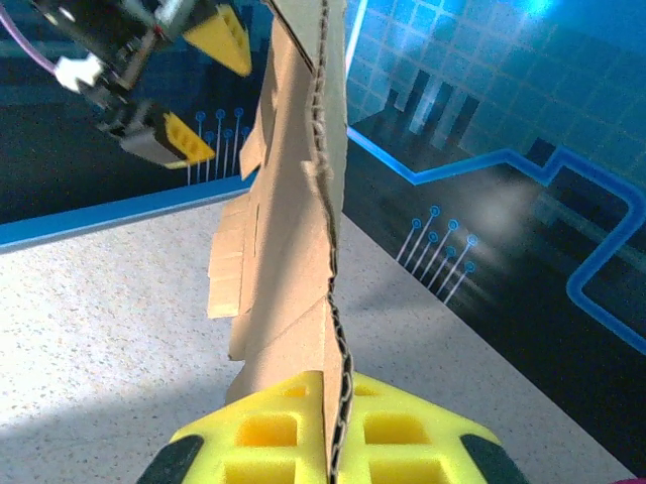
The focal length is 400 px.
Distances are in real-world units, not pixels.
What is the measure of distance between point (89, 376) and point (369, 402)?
1.491 ft

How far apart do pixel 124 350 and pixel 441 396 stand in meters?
0.40

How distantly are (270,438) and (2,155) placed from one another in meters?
0.62

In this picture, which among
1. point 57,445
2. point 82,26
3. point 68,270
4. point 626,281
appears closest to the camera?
point 82,26

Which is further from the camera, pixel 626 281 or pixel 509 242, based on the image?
pixel 509 242

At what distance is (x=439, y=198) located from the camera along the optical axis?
600 millimetres

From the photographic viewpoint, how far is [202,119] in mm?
666

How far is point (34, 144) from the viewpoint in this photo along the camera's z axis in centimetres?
53.1

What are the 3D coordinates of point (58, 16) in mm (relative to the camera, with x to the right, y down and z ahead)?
(-169, -146, 249)

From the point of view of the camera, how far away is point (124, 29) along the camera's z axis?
0.27 meters

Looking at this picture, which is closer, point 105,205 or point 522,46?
point 522,46

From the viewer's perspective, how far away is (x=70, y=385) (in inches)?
16.30

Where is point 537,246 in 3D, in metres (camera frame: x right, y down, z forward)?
(0.276, 0.001, 0.510)

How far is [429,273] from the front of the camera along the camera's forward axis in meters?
0.65

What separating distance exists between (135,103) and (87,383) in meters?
0.31

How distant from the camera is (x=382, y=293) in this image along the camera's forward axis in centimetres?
62.9

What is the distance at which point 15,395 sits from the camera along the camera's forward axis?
394 millimetres

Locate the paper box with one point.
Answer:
(294, 253)
